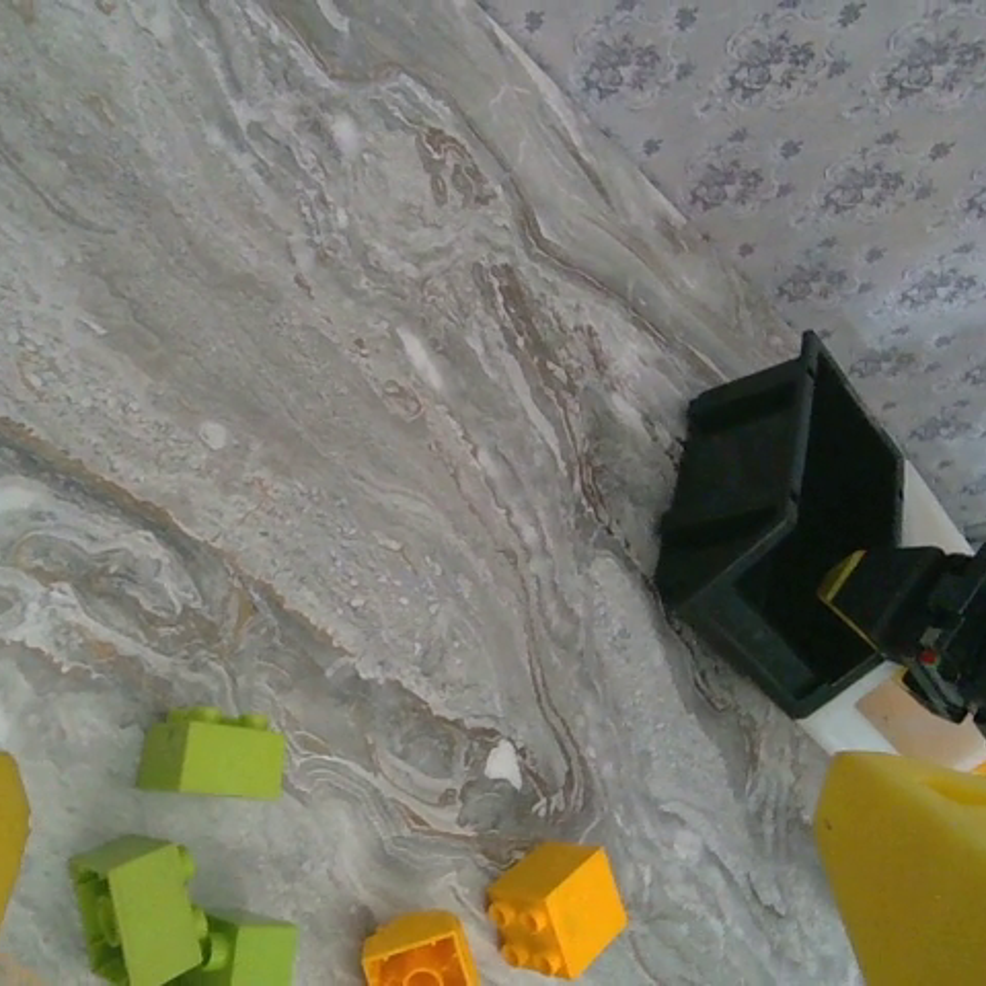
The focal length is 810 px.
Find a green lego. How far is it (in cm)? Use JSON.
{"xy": [200, 750], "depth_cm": 22.5}
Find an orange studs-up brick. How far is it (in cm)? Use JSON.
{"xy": [555, 904], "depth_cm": 29.8}
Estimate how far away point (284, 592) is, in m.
0.291
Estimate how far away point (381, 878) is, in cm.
28.6
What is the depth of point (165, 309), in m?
0.288
